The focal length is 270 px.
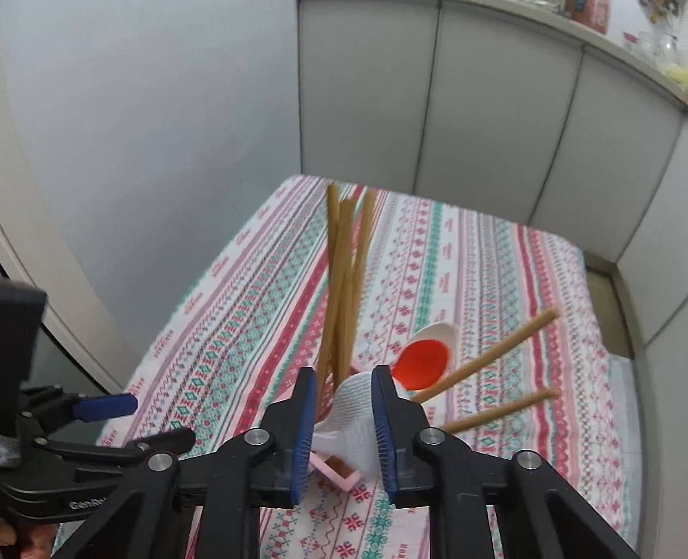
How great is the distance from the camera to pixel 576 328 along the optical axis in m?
0.32

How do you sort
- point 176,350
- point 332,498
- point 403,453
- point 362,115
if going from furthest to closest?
point 362,115 > point 176,350 > point 332,498 > point 403,453

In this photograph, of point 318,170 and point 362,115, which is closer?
point 362,115

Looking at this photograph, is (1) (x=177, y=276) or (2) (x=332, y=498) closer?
(2) (x=332, y=498)

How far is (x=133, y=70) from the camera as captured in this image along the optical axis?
0.27 meters

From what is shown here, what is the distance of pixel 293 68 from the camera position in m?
0.68

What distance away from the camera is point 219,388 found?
26.7 cm

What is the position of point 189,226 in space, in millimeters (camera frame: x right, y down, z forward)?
(-313, -117, 540)

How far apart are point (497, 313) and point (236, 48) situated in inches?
26.67

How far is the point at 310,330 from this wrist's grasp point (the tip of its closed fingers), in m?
0.20

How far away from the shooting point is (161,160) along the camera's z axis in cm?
40.8

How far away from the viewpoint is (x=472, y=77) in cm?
62.0

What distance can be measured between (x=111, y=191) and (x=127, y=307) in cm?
20.3

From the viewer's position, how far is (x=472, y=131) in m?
0.74

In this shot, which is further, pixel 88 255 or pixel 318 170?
pixel 318 170

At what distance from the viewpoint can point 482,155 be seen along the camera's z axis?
78.7cm

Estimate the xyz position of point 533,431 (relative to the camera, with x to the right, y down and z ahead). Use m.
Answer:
(0.198, 0.154, 0.242)

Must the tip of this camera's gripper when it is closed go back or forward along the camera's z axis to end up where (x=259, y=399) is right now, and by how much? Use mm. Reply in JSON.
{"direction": "forward", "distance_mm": 135}

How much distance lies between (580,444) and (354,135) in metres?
0.92

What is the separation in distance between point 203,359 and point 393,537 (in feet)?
0.83

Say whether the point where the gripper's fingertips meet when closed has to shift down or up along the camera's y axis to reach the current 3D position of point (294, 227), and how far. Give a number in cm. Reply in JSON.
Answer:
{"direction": "up", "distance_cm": 12.0}

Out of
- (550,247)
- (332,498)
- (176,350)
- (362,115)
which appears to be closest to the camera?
(332,498)

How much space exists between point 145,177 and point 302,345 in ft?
1.23

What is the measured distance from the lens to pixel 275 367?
0.29 meters

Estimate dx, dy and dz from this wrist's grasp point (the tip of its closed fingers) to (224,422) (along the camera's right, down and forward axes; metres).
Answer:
(-0.114, 0.093, 0.115)

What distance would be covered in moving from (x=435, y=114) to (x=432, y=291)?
0.64 metres

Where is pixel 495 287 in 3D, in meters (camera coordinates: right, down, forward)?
(0.202, 0.004, 0.368)
